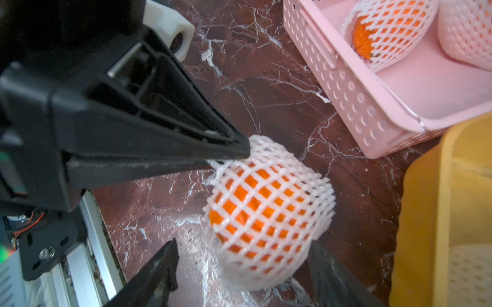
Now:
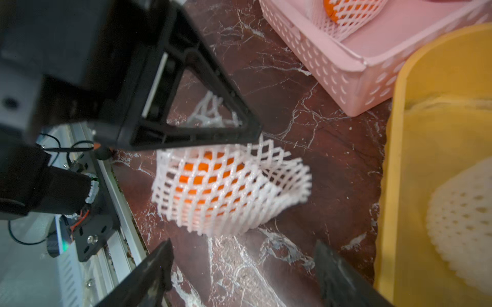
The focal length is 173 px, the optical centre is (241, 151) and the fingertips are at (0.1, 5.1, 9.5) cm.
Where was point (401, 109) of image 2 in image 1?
[448, 173]
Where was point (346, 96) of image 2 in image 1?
[374, 140]
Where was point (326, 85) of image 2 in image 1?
[348, 120]
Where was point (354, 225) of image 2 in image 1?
[365, 274]
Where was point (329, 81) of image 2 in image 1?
[355, 119]
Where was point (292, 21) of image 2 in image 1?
[337, 51]
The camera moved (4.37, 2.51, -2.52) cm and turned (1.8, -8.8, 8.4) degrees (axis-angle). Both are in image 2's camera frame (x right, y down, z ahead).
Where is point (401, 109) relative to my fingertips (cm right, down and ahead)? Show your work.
In image 1: (448, 173)
Lens distortion: small
Without the rotation = (448, 173) rotated by (-1.8, 8.8, -8.4) degrees = (530, 144)
Parallax in x = 530 - 401 = 129 px
Pixels from centre = 530 - 241 = 289 px
Depth = (focal length * move right - pixels from centre * move ahead) / parallax = (173 * 4.37 - 289 * (-2.52)) / 129 = (756.01 - (-728.28)) / 129 = 1484.29 / 129 = 11.5 cm
Right of the camera ≈ 10.7 cm
Down from the camera ≈ -2.6 cm
From the fingertips = (right, down, depth) - fingertips = (10.7, -2.6, 11.5) - (0.1, 5.1, 9.5) = (10.6, -7.7, 2.0) cm
Between the fingers? no
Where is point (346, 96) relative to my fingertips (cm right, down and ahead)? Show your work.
In image 1: (374, 140)
Lens distortion: small
Without the rotation = (374, 140) rotated by (-1.8, 8.8, -8.4) degrees = (418, 120)
Parallax in x = 418 - 346 = 72 px
Pixels from centre = 418 - 241 = 177 px
Depth = (focal length * move right - pixels from centre * move ahead) / parallax = (173 * 4.37 - 177 * (-2.52)) / 72 = (756.01 - (-446.04)) / 72 = 1202.05 / 72 = 16.7 cm
Right of the camera ≈ 10.2 cm
Down from the camera ≈ -5.0 cm
From the fingertips = (right, down, depth) - fingertips = (10.2, -5.0, 16.7) - (0.1, 5.1, 9.5) = (10.1, -10.1, 7.2) cm
Between the fingers? no
